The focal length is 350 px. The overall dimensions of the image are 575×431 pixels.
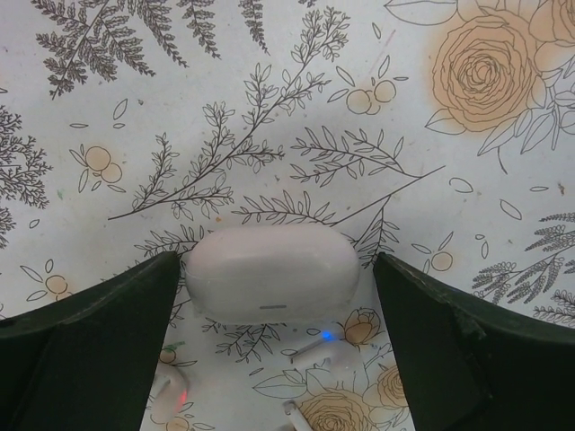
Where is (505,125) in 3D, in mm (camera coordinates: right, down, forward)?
(88, -37, 137)

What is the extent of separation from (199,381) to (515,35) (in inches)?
7.73

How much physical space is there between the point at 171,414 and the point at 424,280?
4.97 inches

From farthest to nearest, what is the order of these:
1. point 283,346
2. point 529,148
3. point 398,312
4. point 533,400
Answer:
1. point 283,346
2. point 529,148
3. point 398,312
4. point 533,400

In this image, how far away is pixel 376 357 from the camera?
16.5 centimetres

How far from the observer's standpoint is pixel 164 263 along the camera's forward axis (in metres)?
0.13

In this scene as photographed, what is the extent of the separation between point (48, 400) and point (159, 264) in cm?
6.2

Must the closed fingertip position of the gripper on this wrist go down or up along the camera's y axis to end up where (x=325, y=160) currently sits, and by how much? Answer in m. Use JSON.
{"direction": "up", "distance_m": 0.041}

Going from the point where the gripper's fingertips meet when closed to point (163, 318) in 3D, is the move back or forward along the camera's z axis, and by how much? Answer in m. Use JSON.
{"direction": "back", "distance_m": 0.019}

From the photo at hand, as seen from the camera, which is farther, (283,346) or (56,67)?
(283,346)

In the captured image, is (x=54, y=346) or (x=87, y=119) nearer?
(x=54, y=346)

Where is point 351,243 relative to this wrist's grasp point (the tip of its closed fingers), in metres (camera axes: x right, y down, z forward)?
(0.032, -0.007, 0.001)

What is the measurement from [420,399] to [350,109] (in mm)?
101

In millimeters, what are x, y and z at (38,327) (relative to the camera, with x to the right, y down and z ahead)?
(-49, 22, 71)

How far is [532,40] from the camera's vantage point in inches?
5.07

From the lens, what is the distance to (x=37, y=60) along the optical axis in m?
0.13

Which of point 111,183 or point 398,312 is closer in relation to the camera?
point 398,312

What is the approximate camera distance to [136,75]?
0.432ft

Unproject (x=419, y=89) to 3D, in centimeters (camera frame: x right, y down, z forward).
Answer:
(5.3, -4.9, 13.3)

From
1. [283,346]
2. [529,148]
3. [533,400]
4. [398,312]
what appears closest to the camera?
[533,400]

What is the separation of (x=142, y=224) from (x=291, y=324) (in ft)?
0.26

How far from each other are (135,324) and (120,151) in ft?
0.23

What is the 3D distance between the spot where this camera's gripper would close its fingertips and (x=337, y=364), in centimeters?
5.7

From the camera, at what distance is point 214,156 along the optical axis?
0.14 metres

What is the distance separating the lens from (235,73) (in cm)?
13.2

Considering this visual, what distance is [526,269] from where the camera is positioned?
154 mm

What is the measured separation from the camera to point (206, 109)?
13.5cm
